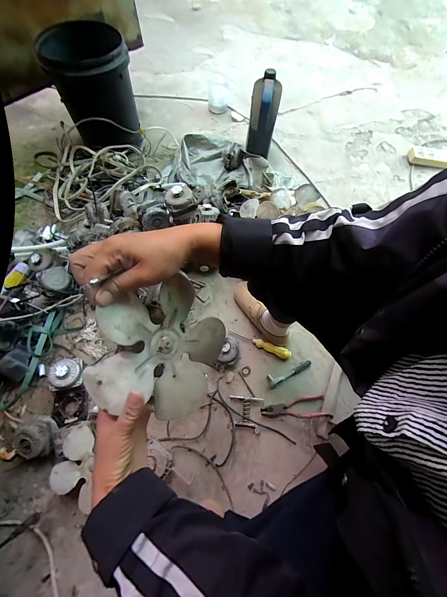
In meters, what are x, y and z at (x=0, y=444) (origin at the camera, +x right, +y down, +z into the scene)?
(-0.583, 0.379, 0.655)

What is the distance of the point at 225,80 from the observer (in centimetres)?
121.0

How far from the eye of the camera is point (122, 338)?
0.276 m

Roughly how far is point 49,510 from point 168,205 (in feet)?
2.705

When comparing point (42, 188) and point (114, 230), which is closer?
point (114, 230)

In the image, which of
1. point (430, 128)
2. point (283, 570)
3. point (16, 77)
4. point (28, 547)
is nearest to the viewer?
point (283, 570)

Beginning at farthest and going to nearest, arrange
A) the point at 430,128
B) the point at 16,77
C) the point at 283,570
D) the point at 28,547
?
the point at 430,128
the point at 16,77
the point at 28,547
the point at 283,570

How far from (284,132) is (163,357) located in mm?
1248

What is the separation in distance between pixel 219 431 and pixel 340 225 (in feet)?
2.075

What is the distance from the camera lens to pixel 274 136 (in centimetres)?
114.4

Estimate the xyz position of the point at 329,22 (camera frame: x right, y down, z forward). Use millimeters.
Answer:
(677, -1756, 1595)

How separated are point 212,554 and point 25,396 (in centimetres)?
73.2

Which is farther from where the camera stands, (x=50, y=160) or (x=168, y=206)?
(x=50, y=160)

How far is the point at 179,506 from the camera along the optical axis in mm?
264

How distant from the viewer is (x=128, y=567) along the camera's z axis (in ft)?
0.721

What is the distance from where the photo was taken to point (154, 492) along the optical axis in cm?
26.5

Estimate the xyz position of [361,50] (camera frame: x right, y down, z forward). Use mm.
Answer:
(811, -1457, 1478)

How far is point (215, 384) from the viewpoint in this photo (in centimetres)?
75.6

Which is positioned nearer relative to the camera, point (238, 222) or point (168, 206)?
point (238, 222)

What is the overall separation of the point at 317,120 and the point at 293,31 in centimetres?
83.9

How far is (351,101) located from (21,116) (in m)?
1.645

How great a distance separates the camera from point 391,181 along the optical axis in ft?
3.500

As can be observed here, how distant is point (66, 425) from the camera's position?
2.082 feet
